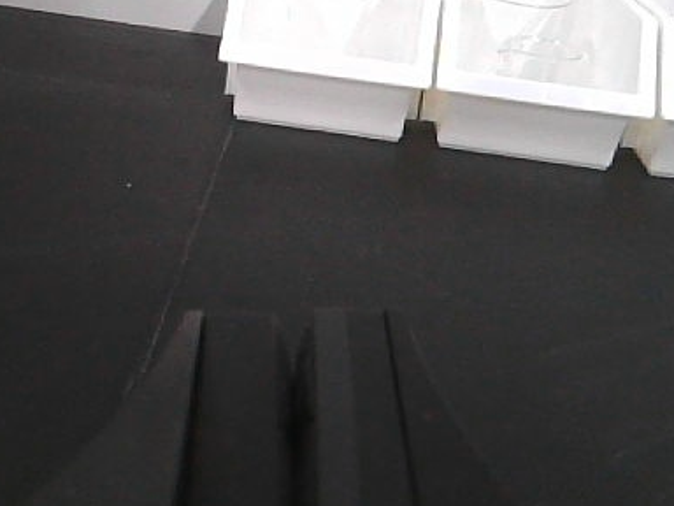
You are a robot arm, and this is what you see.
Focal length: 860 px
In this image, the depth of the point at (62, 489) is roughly 80 millimetres.
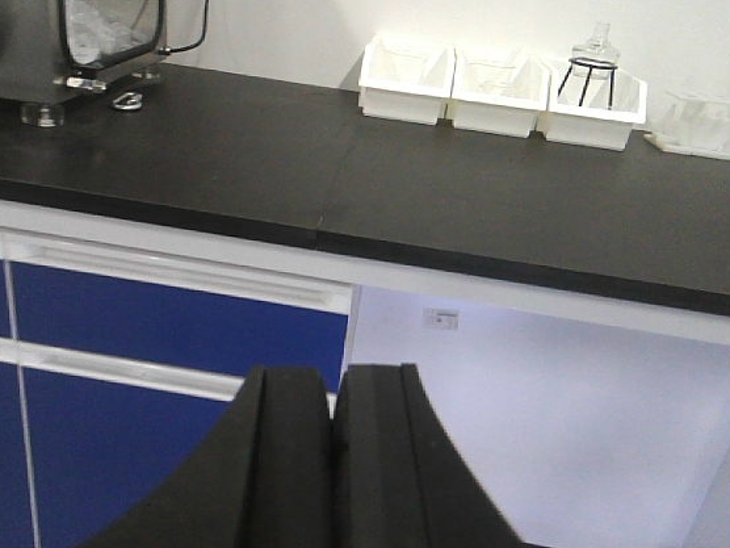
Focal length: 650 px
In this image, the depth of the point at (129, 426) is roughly 825 millimetres.
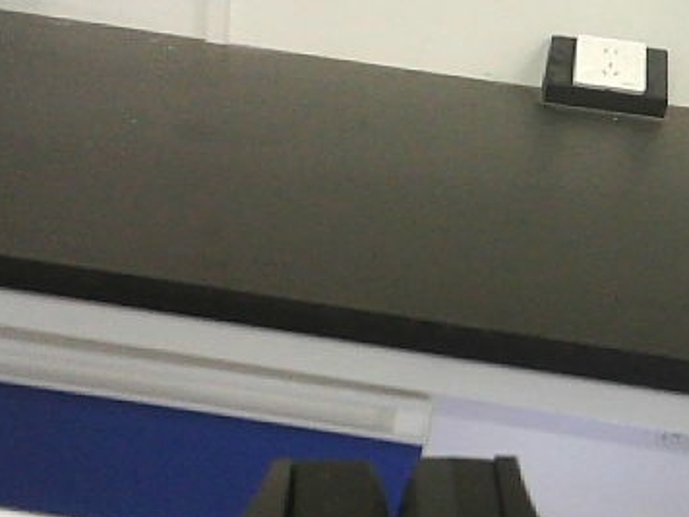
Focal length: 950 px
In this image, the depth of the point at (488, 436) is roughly 1027 millimetres.
